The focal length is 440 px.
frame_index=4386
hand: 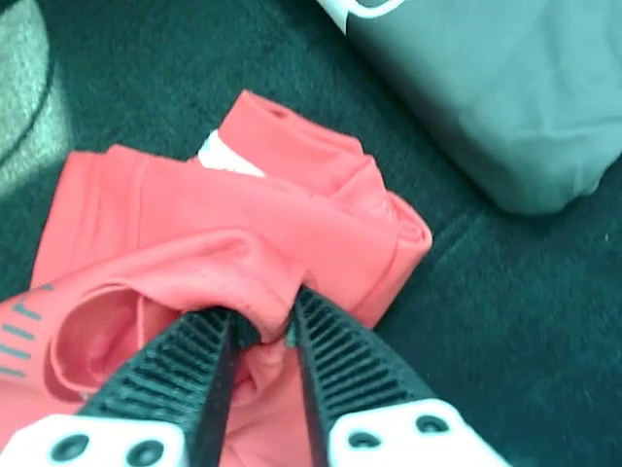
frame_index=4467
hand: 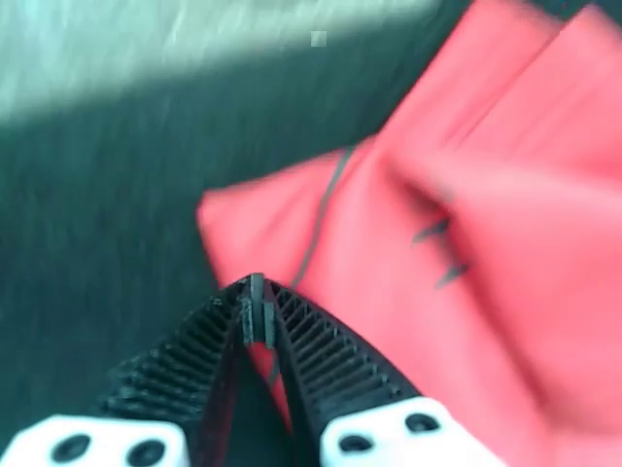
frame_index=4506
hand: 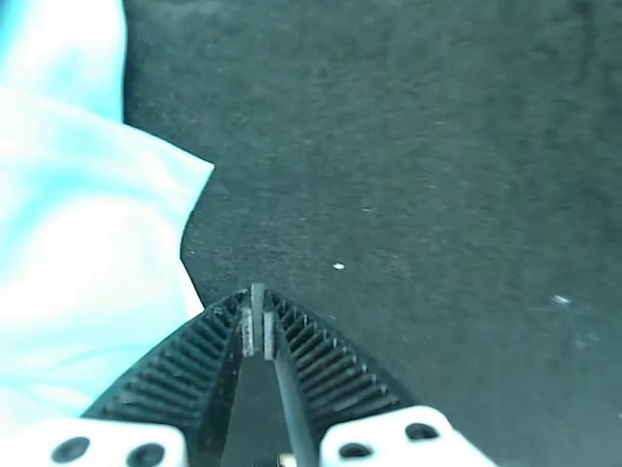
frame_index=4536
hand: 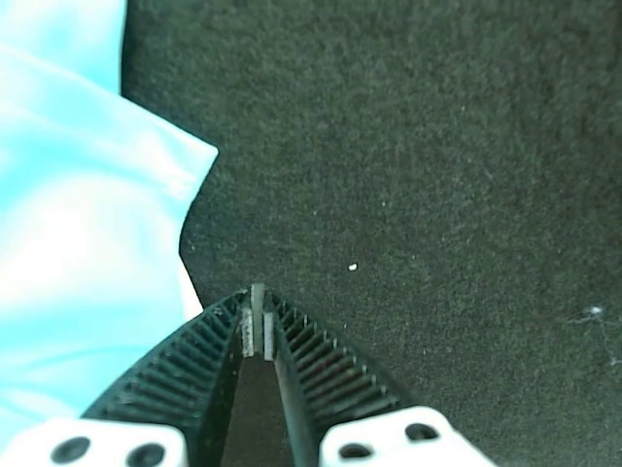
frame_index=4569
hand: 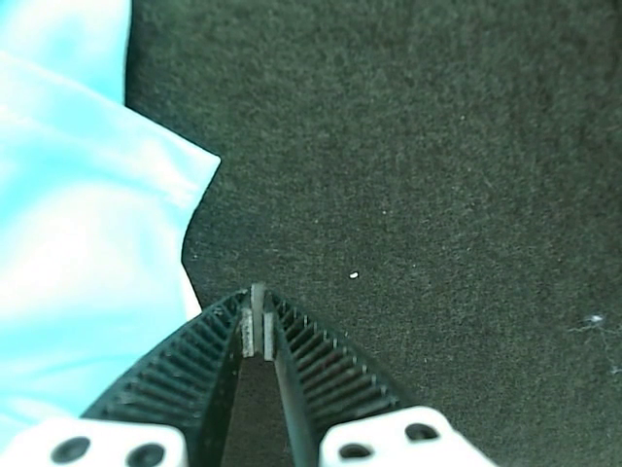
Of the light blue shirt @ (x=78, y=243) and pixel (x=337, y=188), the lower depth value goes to the light blue shirt @ (x=78, y=243).
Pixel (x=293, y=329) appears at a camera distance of 11.1 cm.
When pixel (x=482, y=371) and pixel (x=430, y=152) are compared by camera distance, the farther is pixel (x=482, y=371).
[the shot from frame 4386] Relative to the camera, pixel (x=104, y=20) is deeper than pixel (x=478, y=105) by 5.5 cm.
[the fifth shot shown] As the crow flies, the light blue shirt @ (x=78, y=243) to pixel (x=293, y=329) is 7.9 cm.
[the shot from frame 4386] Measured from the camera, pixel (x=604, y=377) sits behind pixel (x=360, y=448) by 10.3 cm.
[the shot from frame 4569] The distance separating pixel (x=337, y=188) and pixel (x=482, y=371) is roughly 10.0 cm.
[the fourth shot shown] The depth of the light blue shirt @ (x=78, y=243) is 14.4 cm.
